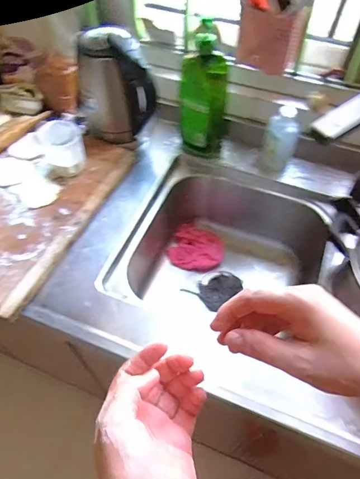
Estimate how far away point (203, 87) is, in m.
0.740
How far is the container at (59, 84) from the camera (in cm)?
90.7
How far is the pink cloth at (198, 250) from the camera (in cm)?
94.3
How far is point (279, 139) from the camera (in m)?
0.777
